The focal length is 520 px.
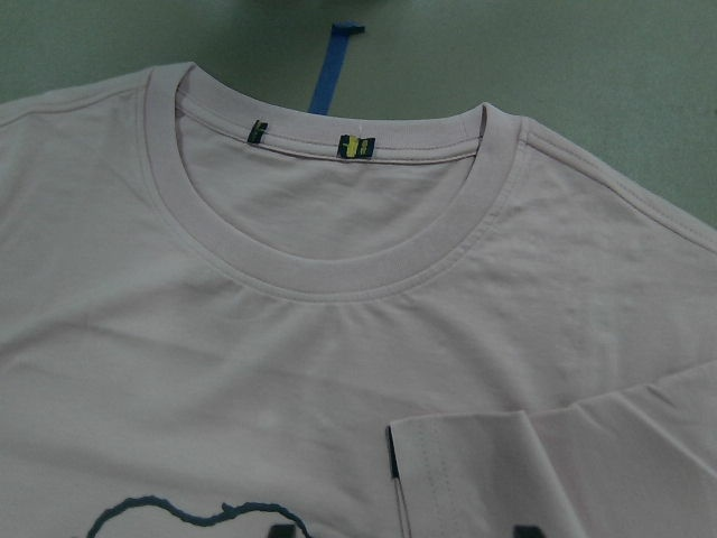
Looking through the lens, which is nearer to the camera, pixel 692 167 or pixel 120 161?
pixel 692 167

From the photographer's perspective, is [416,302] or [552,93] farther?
[552,93]

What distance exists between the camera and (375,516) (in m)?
0.204

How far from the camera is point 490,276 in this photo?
22.7 centimetres

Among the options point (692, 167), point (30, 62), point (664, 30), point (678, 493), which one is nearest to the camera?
point (678, 493)

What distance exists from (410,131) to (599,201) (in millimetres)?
93

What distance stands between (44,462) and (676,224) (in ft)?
0.962

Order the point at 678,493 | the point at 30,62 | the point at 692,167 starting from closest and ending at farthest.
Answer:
the point at 678,493
the point at 692,167
the point at 30,62

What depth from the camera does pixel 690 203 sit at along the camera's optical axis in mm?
229

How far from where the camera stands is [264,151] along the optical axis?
10.12 inches

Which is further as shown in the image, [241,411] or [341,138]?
[341,138]

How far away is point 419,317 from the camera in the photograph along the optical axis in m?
0.225

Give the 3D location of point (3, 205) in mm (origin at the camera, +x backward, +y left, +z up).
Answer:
(-264, 182, 32)

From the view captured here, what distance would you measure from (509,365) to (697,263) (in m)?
0.092

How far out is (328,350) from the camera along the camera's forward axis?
22.5 cm

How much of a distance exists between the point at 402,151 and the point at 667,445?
0.547 ft

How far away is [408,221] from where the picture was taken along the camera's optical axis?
23.9 cm

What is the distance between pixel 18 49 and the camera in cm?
29.3

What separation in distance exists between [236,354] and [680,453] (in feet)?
0.603

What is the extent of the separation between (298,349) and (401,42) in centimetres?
16.5

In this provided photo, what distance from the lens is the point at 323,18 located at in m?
0.277

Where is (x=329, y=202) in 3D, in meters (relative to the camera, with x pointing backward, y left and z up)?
(-0.246, 0.014, 0.031)

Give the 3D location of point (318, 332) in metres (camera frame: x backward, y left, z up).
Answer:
(-0.228, 0.018, -0.029)
